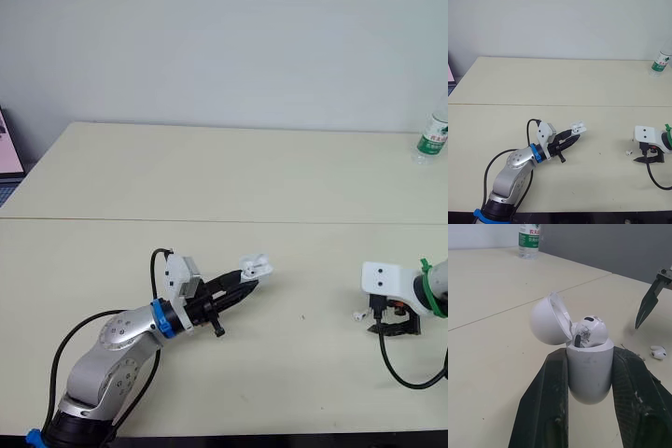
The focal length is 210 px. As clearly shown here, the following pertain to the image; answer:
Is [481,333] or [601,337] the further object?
[481,333]

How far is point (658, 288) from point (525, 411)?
255 mm

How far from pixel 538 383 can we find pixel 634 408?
3.2 cm

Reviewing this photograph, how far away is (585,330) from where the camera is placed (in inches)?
3.17

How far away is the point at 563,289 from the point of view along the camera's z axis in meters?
0.470

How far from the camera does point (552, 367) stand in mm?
76

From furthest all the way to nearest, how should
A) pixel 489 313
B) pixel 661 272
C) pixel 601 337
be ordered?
pixel 489 313 → pixel 661 272 → pixel 601 337

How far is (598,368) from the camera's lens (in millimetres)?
80

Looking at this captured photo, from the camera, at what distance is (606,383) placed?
0.275 feet

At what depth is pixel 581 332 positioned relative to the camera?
3.19 inches

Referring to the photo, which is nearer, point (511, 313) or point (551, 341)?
point (551, 341)

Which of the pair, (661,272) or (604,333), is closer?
(604,333)

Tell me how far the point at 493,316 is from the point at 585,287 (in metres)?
0.259

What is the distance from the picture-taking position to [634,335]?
31.7cm

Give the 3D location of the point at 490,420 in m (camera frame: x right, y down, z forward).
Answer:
(-0.056, 0.069, 0.171)

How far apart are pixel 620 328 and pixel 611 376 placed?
0.853 ft

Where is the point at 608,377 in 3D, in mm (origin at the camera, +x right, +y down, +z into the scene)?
(20, 17, 84)

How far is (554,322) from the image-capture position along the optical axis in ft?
0.268

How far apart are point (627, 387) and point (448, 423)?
155 mm

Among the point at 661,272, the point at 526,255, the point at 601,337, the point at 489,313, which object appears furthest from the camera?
the point at 526,255

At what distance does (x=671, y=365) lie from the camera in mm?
264

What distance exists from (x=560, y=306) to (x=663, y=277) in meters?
0.208

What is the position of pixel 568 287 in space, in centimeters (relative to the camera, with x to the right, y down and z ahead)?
(1.9, -11.2, 48.3)
